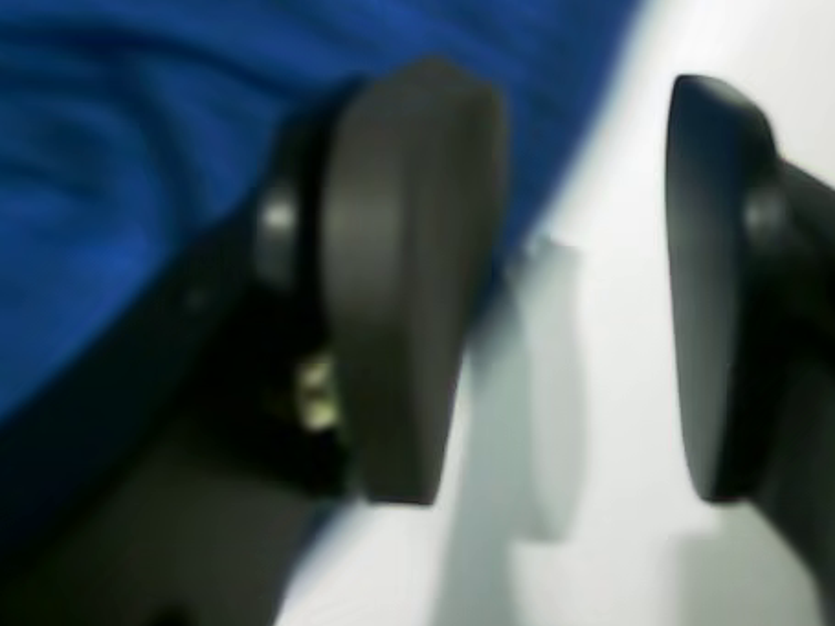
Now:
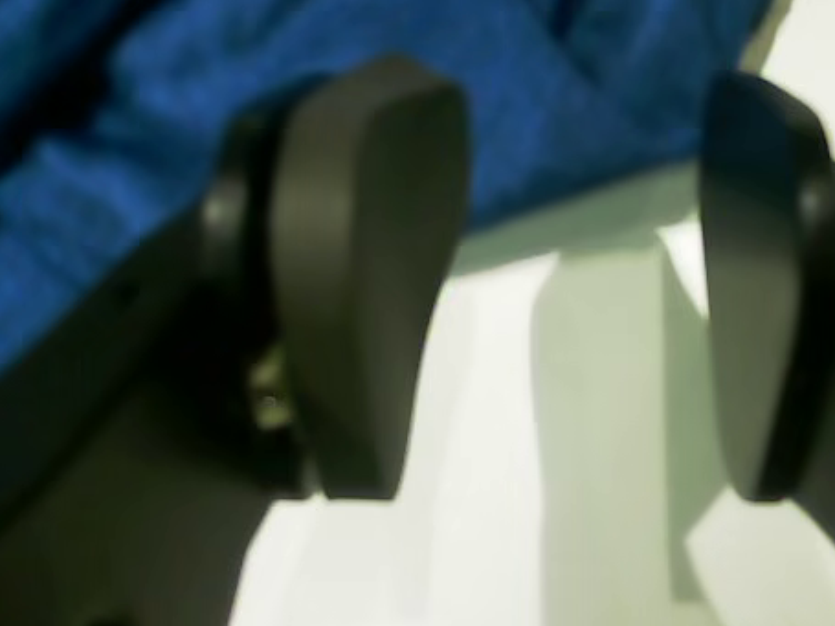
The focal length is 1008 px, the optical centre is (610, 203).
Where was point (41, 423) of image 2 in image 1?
on the gripper
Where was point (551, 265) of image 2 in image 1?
out of view
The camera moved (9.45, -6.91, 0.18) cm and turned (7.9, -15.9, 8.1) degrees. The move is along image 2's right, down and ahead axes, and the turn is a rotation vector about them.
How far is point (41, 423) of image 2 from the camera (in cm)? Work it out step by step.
Match in image 1: it moves with the camera, so can't triangulate
Depth ≈ 6.5 cm
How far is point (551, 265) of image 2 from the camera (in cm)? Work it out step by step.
Match in image 1: out of view, so can't triangulate
Depth ≈ 16.2 cm
